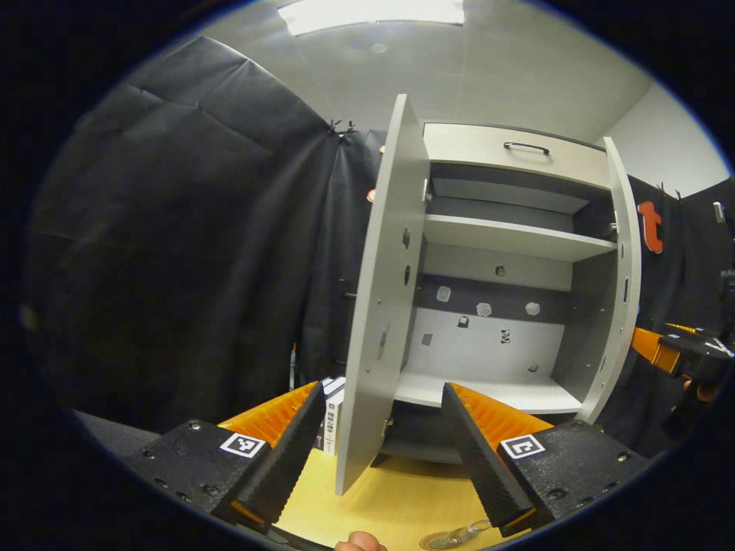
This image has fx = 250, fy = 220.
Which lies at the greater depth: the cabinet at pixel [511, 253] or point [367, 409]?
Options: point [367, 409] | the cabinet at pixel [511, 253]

the cabinet at pixel [511, 253]

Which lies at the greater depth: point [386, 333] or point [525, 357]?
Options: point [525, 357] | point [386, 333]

point [525, 357]

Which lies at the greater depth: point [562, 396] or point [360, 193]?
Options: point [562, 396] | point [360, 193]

point [360, 193]

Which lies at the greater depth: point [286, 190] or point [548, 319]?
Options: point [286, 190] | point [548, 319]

point [286, 190]

